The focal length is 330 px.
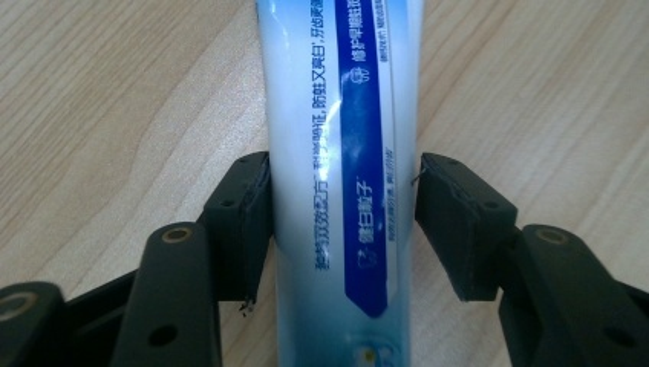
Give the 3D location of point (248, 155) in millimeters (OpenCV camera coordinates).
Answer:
(-25, -9, 108)

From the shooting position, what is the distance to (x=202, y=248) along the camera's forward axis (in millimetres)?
66

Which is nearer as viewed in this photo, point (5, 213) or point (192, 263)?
point (192, 263)

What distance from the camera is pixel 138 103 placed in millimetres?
109

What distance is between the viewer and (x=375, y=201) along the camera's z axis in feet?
0.265

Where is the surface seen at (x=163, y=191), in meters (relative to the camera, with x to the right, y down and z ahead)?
(-0.053, 0.003, 0.109)

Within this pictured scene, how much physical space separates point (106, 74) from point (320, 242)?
9.1 centimetres

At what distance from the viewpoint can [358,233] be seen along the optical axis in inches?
3.17

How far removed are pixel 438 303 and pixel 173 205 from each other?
0.317 feet

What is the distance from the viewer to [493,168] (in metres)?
0.118

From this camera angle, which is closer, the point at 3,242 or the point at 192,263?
the point at 192,263

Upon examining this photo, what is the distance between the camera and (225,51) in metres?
0.111

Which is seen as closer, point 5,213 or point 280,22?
point 280,22

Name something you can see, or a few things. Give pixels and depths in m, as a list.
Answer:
- tube (345, 115): 0.081 m

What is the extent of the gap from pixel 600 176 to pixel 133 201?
165 mm

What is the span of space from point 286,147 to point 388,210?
1.18 inches

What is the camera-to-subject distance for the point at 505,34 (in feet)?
0.391

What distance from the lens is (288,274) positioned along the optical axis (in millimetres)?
86
